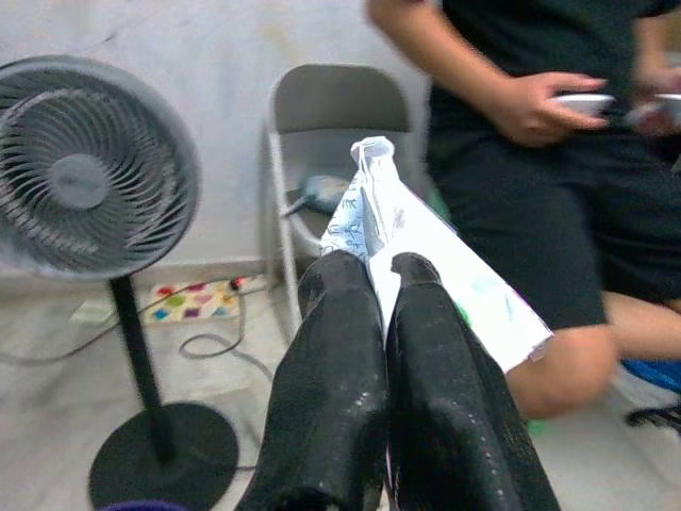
which is nearer, pixel (60,265) or pixel (227,298)
Answer in a sentence.
It looks like pixel (60,265) is nearer.
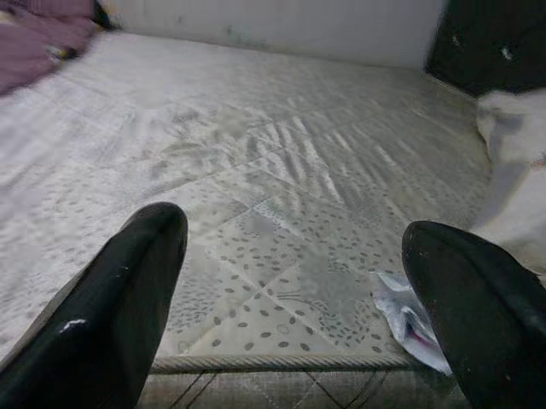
which is nearer, pixel (353,378) or pixel (433,111)
Answer in a sentence.
It looks like pixel (353,378) is nearer.
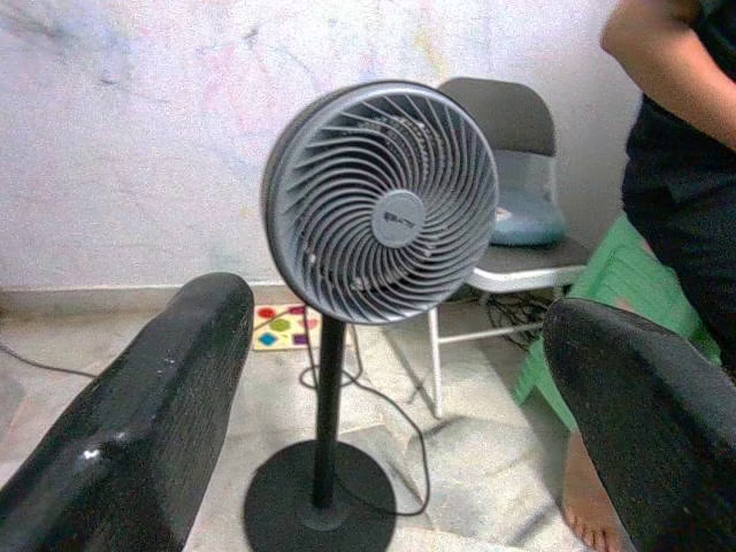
which is nearer, pixel (39,148) or pixel (150,374)
Answer in a sentence.
It looks like pixel (150,374) is nearer.
